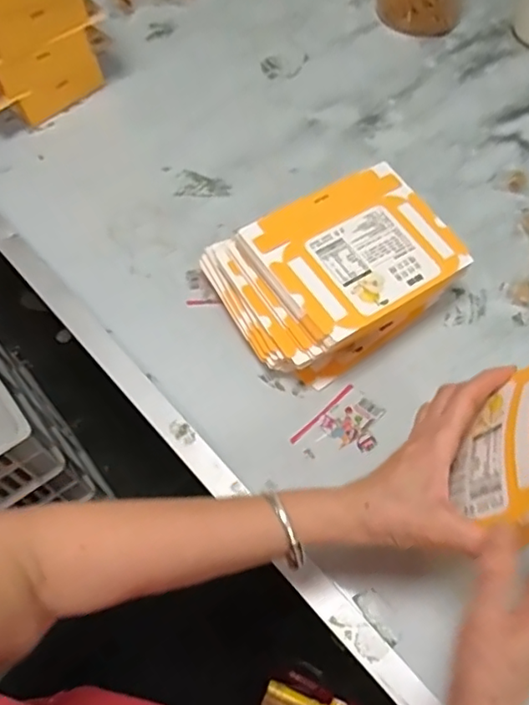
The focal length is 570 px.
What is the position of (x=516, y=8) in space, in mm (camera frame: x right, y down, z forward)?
(333, -440, 792)

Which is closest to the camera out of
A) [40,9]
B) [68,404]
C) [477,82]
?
[40,9]

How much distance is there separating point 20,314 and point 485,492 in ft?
4.003

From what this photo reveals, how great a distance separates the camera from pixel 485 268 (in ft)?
1.908

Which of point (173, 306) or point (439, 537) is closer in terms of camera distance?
point (439, 537)

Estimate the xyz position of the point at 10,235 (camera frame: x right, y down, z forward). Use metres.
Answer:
(-0.251, -0.110, 0.641)

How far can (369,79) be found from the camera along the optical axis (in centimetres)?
74.5

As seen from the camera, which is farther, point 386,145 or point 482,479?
point 386,145

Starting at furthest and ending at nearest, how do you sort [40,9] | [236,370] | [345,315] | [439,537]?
[40,9]
[236,370]
[345,315]
[439,537]

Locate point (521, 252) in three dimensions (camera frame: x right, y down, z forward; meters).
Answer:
(0.269, -0.102, 0.589)

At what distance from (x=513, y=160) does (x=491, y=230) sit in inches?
4.18

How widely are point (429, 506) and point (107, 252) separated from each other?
436 millimetres

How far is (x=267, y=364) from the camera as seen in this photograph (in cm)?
51.6

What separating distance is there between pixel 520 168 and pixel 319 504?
19.21 inches

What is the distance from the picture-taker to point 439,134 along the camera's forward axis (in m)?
0.688

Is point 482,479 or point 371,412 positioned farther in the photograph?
point 371,412

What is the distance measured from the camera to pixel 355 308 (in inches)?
19.32

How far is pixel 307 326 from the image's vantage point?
49.1cm

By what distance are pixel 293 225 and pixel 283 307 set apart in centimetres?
7.7

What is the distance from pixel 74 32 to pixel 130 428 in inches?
27.57

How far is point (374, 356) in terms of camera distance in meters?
0.535

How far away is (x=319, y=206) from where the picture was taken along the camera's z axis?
54.5cm

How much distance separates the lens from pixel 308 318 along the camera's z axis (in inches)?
19.28
